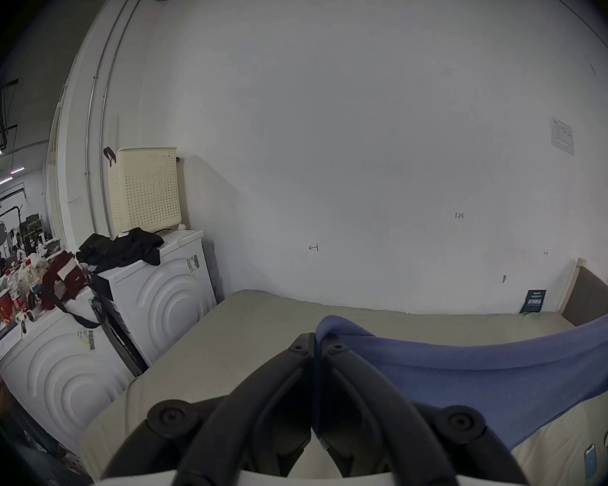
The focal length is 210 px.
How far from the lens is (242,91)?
82.1 cm

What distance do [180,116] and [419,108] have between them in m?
1.299

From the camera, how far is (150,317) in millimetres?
685

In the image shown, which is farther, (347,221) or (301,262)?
(301,262)

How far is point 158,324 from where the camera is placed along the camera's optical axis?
722mm

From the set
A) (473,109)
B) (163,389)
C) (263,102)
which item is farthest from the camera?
(263,102)

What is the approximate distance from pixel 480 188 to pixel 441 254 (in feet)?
1.113

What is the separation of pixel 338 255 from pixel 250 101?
2.831 feet

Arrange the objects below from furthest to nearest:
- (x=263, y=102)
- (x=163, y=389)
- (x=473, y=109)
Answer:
(x=263, y=102)
(x=473, y=109)
(x=163, y=389)

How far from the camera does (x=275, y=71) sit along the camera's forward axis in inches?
29.22

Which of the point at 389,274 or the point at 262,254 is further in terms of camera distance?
the point at 262,254

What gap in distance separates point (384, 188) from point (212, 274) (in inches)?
43.84

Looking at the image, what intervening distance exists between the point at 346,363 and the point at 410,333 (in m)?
0.803

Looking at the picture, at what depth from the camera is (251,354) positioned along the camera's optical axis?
65.0cm

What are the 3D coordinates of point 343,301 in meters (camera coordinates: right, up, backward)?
(0.195, -0.295, -0.982)

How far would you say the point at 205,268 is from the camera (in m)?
1.052

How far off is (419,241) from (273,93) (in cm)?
93.9

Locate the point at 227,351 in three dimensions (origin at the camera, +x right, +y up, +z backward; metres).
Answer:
(-0.289, -0.395, -0.659)

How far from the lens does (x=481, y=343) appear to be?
0.537 meters

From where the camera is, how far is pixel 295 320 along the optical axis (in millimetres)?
842

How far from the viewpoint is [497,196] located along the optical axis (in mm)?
596

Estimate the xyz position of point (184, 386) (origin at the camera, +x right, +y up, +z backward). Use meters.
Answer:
(-0.403, -0.459, -0.489)
